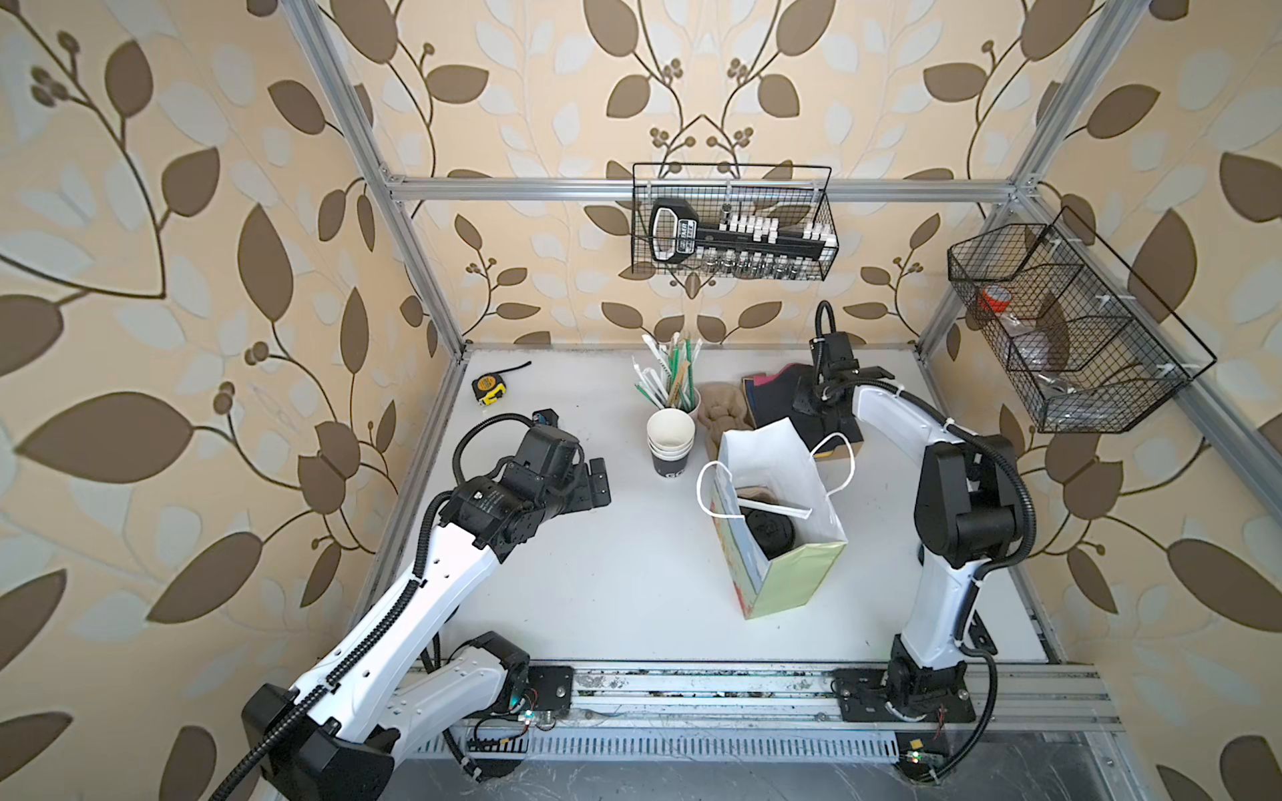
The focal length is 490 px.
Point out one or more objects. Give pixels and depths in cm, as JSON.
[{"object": "pink cup with straws", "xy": [675, 386], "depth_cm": 93.1}]
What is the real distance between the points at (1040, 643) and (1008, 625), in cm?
4.9
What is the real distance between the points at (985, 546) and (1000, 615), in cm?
40.2
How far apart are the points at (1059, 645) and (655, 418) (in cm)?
79.8
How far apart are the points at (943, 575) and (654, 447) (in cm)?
49.0
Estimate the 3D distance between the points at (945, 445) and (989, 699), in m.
0.436
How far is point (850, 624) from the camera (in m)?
0.837
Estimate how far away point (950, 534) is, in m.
0.529
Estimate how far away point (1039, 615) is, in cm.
87.5
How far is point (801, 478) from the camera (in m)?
0.757
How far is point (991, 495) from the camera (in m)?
0.549
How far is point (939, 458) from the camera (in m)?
0.523
